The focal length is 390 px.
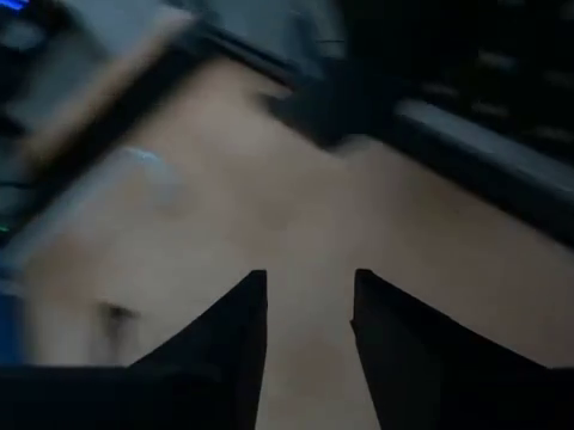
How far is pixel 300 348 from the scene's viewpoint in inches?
9.55

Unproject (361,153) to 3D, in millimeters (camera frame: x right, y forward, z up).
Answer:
(57, 304, 47)

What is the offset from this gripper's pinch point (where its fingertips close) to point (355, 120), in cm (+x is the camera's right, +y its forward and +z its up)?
(2.7, 8.0, 6.5)

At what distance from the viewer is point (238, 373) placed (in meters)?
0.070

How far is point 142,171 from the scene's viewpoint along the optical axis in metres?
0.390

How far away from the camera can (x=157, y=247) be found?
33.0 cm

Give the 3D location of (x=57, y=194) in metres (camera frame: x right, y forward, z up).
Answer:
(-0.255, 0.422, 0.023)

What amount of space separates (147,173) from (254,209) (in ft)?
0.454

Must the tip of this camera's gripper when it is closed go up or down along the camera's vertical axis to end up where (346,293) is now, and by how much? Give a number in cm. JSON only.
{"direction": "down", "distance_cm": 3.1}

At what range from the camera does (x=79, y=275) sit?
0.347 metres

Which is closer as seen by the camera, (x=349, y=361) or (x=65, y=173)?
(x=349, y=361)

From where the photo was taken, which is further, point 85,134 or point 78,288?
point 85,134

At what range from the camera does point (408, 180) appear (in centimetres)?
27.7

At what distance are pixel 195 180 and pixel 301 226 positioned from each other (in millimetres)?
122

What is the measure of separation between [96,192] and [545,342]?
395 millimetres

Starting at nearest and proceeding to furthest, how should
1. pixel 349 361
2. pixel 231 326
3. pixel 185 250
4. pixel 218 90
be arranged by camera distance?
pixel 231 326 → pixel 349 361 → pixel 185 250 → pixel 218 90

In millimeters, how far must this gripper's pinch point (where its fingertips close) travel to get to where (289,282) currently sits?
162

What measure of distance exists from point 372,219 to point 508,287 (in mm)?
90

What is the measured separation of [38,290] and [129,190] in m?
0.126

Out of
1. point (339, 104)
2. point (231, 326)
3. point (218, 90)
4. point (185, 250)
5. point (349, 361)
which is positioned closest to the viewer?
point (231, 326)

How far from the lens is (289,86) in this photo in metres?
0.364

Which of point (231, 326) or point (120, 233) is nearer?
point (231, 326)

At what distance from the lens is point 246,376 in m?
0.078

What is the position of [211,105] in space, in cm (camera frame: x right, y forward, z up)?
(-7.9, 40.4, 11.4)

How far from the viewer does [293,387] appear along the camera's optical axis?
232 mm

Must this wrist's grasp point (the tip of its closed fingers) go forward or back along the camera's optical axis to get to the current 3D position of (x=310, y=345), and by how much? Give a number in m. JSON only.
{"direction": "forward", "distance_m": 0.132}

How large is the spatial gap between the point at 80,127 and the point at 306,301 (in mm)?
369
